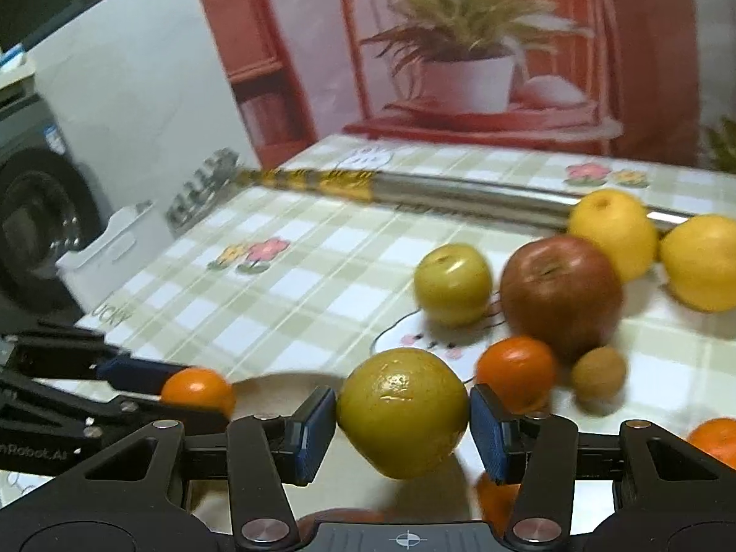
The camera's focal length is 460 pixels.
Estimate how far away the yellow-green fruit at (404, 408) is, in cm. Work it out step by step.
Physical span ≈ 3.9 cm
Edge pixels: (358, 452), (449, 368)
Span in pixels = √((449 − 358)² + (452 − 368)²) = 124 px
Distance = focal length × physical span ÷ span in pixels = 460 × 3.9 ÷ 124 = 14.5 cm
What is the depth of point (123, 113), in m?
1.21
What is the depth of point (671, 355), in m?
0.22
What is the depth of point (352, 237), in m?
0.39
